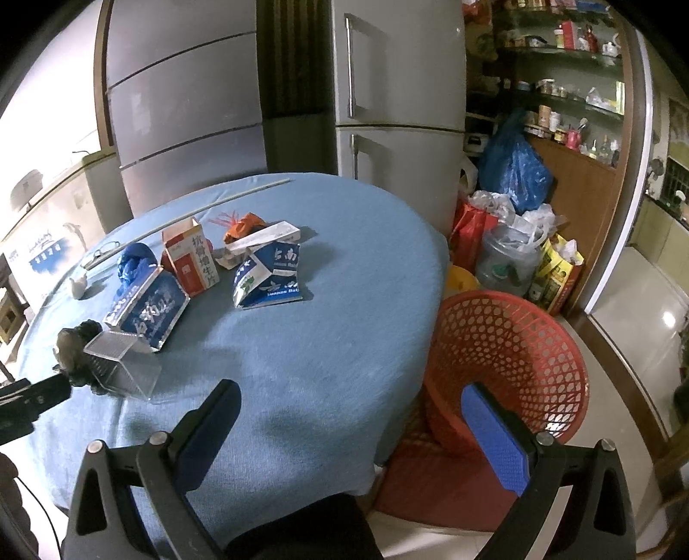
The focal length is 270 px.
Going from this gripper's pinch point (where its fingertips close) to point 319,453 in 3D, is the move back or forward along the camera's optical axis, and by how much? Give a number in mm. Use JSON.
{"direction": "forward", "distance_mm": 26}

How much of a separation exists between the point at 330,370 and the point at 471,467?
0.251 metres

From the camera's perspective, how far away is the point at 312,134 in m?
1.245

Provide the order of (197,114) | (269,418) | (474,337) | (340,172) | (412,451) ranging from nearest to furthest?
(269,418), (412,451), (474,337), (197,114), (340,172)

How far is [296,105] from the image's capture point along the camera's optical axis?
114.3cm

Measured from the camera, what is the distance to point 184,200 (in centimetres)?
61.5

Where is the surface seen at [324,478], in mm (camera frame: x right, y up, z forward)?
(-16, -117, 149)

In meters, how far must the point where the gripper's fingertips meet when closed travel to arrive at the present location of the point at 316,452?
0.071

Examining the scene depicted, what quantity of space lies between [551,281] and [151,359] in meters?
1.334

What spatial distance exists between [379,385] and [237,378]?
0.116 metres

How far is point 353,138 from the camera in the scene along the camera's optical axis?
760mm

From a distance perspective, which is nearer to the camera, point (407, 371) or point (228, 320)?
point (407, 371)

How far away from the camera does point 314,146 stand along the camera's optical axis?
4.232 feet

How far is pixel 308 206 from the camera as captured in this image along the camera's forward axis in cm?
47.0

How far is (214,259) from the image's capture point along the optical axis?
1.108 feet

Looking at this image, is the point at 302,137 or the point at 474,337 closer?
the point at 474,337

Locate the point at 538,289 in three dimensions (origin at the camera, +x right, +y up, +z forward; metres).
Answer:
(0.897, 0.069, 1.019)

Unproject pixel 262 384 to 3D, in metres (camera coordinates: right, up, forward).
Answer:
(-0.068, -0.064, 0.196)

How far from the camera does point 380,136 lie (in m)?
0.780

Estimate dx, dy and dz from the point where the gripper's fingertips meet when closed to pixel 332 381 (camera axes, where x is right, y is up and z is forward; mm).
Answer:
(-13, -23, 69)

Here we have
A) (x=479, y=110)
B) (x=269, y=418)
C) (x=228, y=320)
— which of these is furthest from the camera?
(x=479, y=110)

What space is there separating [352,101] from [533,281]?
3.522 feet

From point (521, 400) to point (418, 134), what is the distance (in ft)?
2.923

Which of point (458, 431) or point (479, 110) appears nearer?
point (458, 431)

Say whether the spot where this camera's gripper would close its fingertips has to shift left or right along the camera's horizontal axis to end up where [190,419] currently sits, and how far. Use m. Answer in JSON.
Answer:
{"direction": "left", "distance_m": 0.055}

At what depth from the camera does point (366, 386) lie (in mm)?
194

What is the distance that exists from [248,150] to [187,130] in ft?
0.755
